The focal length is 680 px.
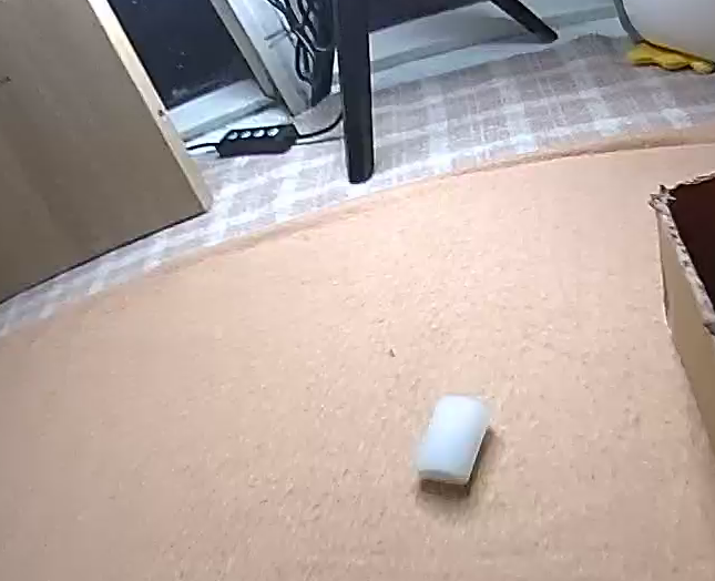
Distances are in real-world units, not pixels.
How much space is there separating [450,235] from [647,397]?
13.4cm

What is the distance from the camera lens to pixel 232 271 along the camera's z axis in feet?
1.250

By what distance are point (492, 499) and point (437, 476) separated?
21 millimetres

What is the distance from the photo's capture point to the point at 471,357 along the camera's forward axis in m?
0.268

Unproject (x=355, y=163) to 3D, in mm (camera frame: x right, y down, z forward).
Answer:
(-1, -76, 400)

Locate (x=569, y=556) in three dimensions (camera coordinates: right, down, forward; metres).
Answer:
(0.067, 0.079, 0.194)

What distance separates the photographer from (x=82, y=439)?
0.334m

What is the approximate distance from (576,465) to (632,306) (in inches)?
2.98

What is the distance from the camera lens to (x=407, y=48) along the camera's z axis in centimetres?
49.9

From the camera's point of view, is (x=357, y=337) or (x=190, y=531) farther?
(x=357, y=337)

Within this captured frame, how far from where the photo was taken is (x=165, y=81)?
0.553 m

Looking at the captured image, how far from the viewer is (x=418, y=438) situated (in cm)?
25.0

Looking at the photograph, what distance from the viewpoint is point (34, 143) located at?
17.05 inches

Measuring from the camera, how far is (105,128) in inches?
16.69

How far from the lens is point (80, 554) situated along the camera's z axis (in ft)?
0.908

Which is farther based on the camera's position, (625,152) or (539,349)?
(625,152)

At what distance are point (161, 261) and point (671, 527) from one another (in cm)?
34.5

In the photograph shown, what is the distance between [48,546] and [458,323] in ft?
0.715

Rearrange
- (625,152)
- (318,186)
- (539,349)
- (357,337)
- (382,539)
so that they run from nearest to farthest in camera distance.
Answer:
1. (382,539)
2. (539,349)
3. (357,337)
4. (625,152)
5. (318,186)

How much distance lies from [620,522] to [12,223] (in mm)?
456

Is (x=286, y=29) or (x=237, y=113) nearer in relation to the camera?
(x=286, y=29)

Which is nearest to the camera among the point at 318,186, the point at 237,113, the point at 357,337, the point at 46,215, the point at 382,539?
the point at 382,539

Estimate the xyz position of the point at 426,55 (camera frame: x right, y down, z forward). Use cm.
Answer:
(4.9, -18.0, 49.6)
